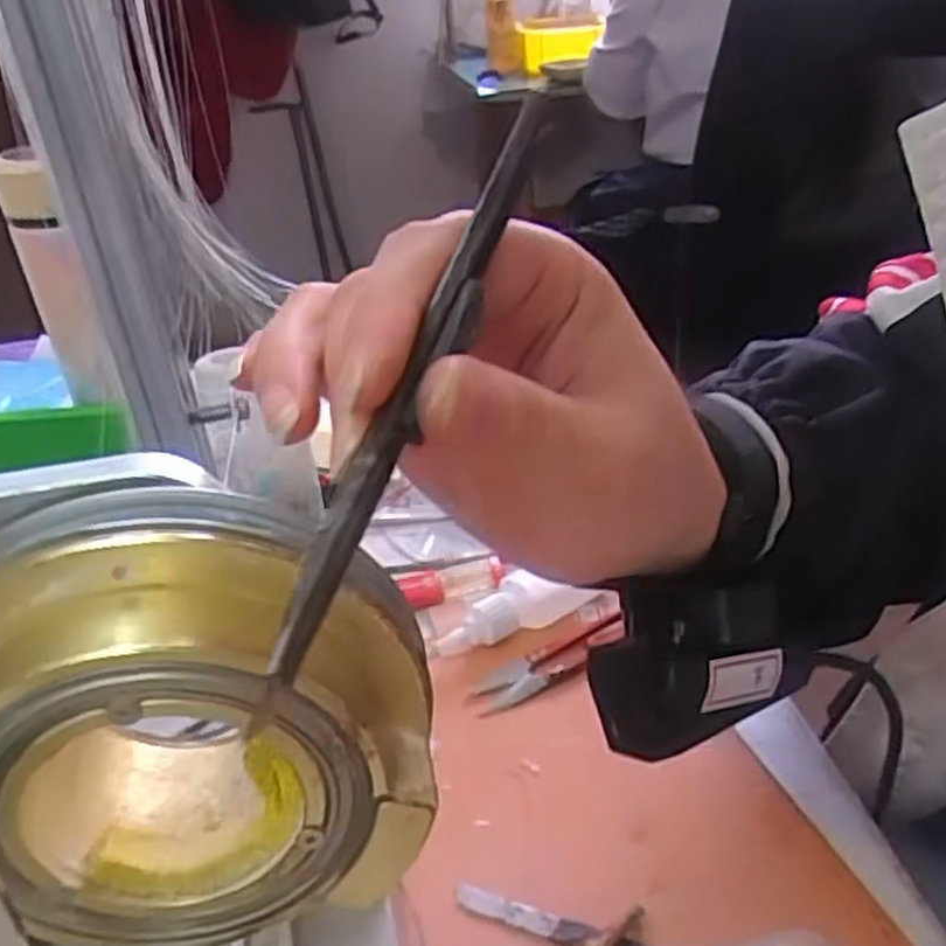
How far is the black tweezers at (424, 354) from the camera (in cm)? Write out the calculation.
Edge pixels: (570, 79), (243, 734)
Actual span across the view ≈ 13.5 cm
Apparent span = sqrt((570 - 243)^2 + (734 - 79)^2) = 732 px
Focal length ≈ 910 px
Distance from the camera = focal length * actual span / apparent span = 910 * 13.5 / 732 = 16.8 cm
